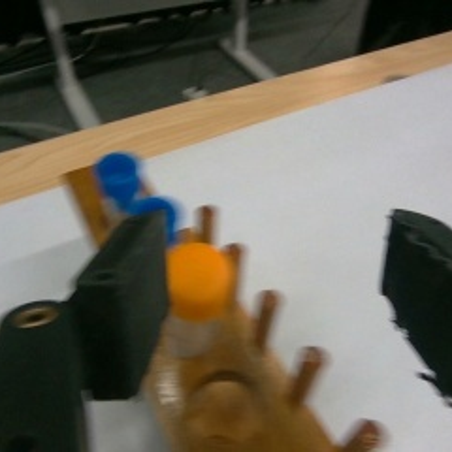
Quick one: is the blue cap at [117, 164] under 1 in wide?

yes

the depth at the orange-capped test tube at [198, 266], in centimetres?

11.5 cm

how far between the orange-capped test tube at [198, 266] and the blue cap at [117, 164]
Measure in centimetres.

6.0 cm

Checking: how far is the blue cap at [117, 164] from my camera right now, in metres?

0.150 m

